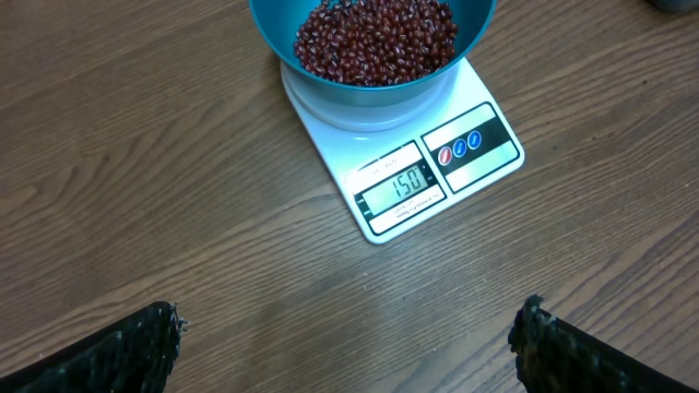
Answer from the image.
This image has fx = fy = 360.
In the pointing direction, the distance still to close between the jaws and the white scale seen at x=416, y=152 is 210 millimetres.
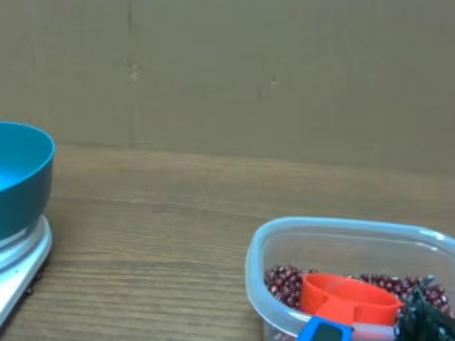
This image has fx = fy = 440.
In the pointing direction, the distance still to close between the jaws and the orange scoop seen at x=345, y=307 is 128 millimetres.
